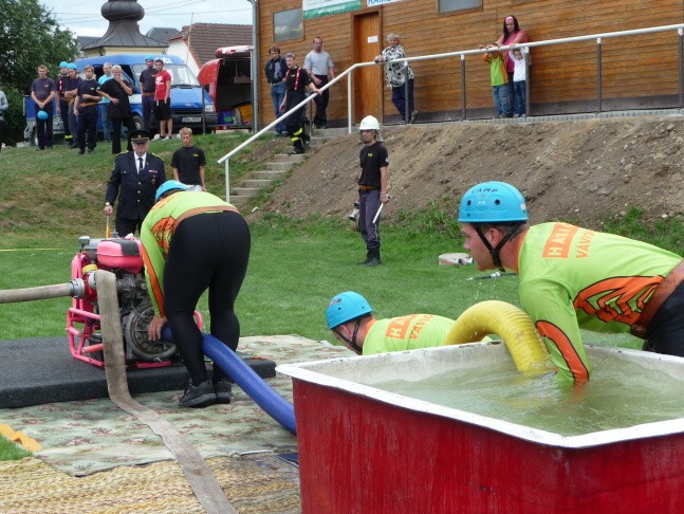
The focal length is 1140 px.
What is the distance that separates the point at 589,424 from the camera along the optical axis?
4139 mm

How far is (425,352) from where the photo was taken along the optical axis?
496 cm

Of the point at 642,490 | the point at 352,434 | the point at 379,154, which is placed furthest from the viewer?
the point at 379,154

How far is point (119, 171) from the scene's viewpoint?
1469 centimetres

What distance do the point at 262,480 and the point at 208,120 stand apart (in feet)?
92.1

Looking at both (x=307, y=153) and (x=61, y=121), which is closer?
(x=307, y=153)

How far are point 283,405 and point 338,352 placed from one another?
8.77 feet

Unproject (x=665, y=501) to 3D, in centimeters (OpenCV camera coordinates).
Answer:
(98, 74, 345)

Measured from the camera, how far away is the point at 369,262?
53.0ft

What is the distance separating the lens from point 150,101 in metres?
28.4

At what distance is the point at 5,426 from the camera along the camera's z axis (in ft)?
23.1

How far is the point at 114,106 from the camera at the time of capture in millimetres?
25239

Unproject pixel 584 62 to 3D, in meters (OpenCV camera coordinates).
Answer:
(4.27, -3.42, 20.13)

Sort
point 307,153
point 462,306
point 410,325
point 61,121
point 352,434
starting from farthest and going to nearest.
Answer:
1. point 61,121
2. point 307,153
3. point 462,306
4. point 410,325
5. point 352,434

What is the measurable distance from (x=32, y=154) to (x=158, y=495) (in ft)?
82.3

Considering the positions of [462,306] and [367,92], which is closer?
[462,306]

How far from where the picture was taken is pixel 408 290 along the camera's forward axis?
525 inches

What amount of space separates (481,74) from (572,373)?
18.5 metres

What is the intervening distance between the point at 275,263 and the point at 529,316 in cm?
1190

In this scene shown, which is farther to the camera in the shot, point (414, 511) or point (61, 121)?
point (61, 121)

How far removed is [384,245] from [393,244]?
0.16 m

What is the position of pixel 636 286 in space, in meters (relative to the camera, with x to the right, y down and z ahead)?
(1.25, 0.12, 4.83)

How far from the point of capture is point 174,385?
851cm
